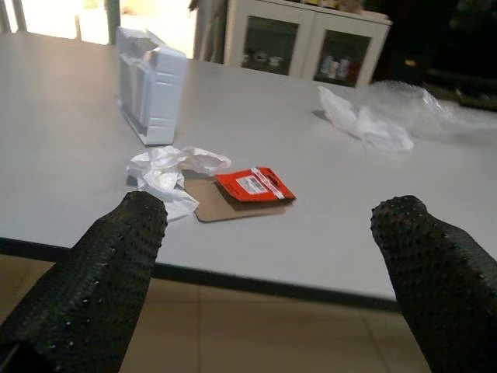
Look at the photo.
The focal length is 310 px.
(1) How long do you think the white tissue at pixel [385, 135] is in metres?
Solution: 0.16
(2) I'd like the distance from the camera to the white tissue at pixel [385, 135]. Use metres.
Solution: 0.47
